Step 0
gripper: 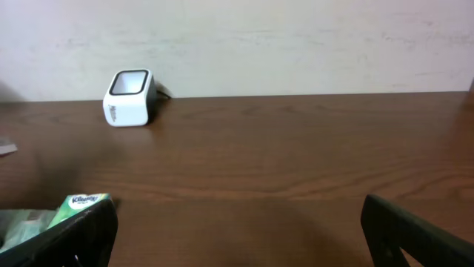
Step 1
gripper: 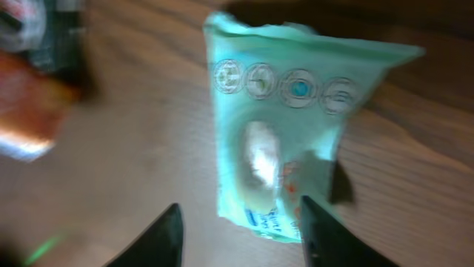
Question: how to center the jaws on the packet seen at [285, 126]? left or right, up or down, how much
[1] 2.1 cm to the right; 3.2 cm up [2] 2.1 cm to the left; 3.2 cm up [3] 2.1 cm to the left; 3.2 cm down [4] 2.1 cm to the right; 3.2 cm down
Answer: [1] 2.1 cm to the right; 3.2 cm up

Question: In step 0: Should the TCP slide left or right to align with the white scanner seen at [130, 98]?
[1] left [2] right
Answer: [1] left

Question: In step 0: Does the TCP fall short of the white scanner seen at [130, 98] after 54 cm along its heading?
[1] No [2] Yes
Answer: [1] No

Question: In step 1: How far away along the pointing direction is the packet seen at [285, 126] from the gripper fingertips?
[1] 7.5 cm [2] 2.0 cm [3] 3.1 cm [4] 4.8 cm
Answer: [2] 2.0 cm

